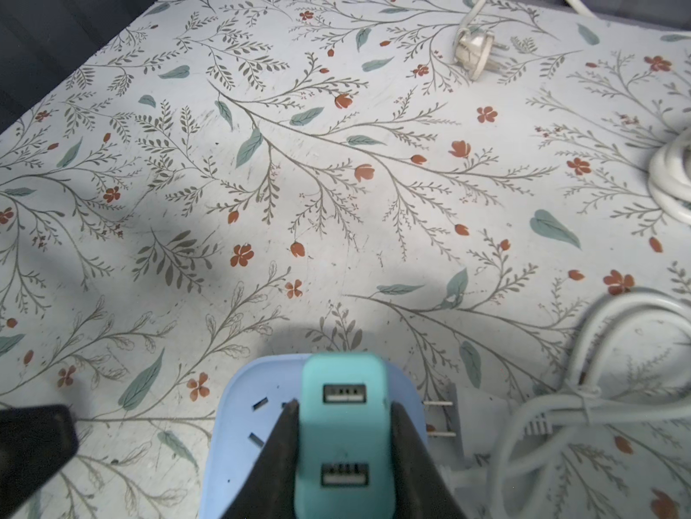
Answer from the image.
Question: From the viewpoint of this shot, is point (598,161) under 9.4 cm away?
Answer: No.

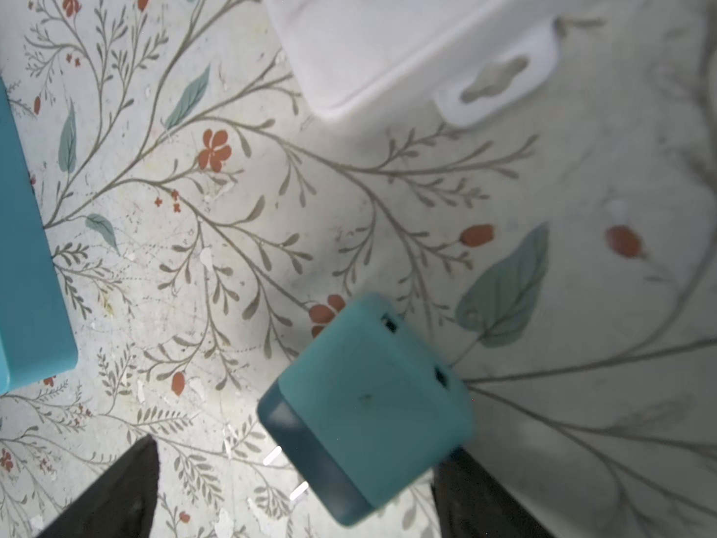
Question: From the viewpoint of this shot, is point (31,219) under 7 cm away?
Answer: No.

